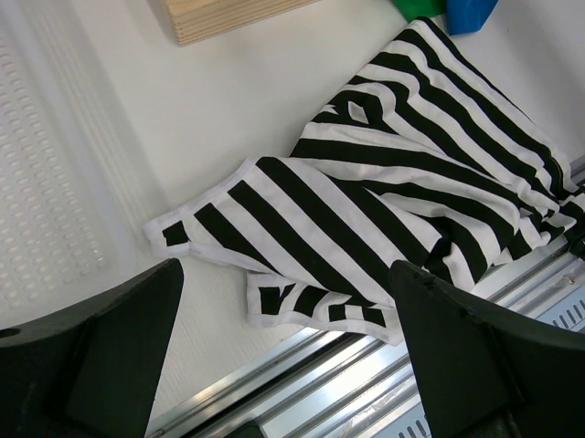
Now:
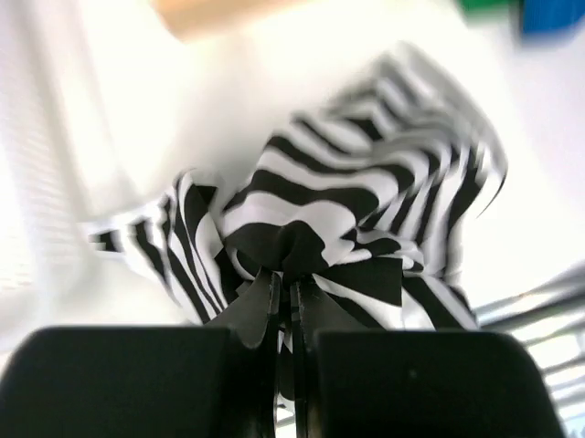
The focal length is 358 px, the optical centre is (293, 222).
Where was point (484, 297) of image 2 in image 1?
hidden
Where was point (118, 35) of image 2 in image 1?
[102, 33]
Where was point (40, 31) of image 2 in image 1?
[16, 34]
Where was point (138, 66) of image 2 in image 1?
[129, 59]
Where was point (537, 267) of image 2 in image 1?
hidden
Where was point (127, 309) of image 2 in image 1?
hidden
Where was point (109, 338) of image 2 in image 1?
on the gripper
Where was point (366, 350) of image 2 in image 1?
on the gripper
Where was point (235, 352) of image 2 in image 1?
on the gripper
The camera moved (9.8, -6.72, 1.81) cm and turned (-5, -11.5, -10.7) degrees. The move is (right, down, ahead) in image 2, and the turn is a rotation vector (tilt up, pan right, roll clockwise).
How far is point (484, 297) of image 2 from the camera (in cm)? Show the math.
Same point in image 1: hidden, so can't triangulate
Depth by eye ~ 34.1 cm
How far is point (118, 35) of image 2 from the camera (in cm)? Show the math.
Same point in image 1: (102, 33)
Lens distortion: small
Corrected for the turn = (102, 33) rotated by (5, 11.5, 10.7) degrees = (218, -19)
Disparity in x = 218 - 118 = 100 px
Pixels from centre = 218 - 293 = -75 px
Depth = (focal length * move right - pixels from centre * move ahead) / disparity = (358 * 9.8 - (-75) * 1.81) / 100 = (3508.4 - (-135.75)) / 100 = 3644.15 / 100 = 36.4 cm
